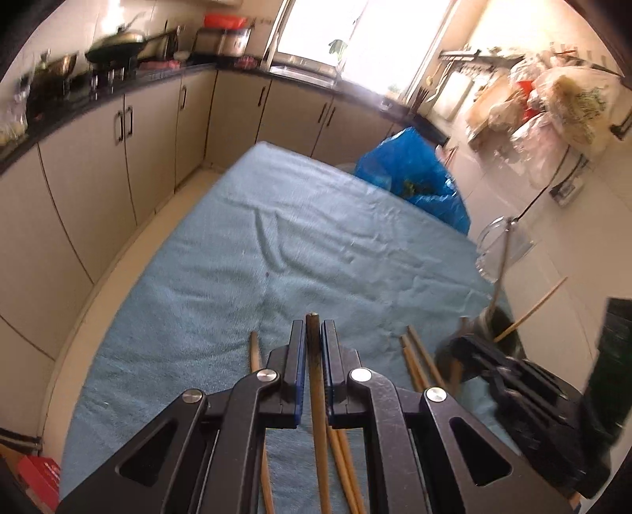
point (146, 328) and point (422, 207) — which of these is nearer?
point (146, 328)

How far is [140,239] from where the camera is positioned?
103.2 centimetres

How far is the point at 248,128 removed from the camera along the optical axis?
1309 millimetres

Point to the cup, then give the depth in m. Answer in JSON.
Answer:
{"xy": [486, 328], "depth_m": 0.224}

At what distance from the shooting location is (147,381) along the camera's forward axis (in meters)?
0.16

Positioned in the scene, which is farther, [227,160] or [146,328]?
[227,160]

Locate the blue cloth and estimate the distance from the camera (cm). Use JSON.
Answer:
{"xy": [277, 245], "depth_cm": 32.3}

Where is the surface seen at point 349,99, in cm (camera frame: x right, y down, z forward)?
(20.0, -92.0, 112.2)

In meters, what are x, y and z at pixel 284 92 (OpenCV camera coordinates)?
(-0.167, -0.975, 1.122)

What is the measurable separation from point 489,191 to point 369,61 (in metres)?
1.41

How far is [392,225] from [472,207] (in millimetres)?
677

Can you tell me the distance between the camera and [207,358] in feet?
0.66

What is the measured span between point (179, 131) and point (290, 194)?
1.09m

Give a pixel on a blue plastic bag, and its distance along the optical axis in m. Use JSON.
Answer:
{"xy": [415, 174], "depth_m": 0.761}

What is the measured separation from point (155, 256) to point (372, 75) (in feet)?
6.49

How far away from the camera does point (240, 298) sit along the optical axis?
256 mm

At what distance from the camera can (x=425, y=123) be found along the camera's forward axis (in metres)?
1.38

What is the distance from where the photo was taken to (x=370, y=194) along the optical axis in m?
0.51

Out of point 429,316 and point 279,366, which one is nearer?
point 279,366

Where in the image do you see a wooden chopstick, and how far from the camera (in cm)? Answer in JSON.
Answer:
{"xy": [316, 380], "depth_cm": 12.3}

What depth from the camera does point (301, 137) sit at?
1327 mm
